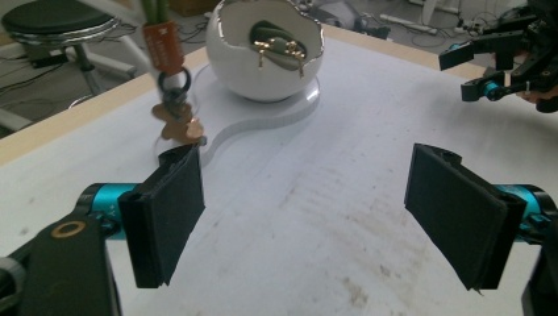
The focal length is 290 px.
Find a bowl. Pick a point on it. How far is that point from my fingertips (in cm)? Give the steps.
Where the fingertips would meet: at (305, 174), depth ~ 11.2 cm
Bowl: at (263, 65), depth ~ 28.3 cm
Ahead = object depth - fingertip depth = 28.3 - 11.2 = 17.1 cm
Right of the fingertips ~ -2.4 cm
Down from the fingertips ~ -9.8 cm
Distance = sqrt(ahead**2 + right**2 + down**2) = sqrt(17.1**2 + (-2.4)**2 + (-9.8)**2) = 19.9 cm
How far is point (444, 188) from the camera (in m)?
0.085
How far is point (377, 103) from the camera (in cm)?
40.4
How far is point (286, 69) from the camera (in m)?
0.289
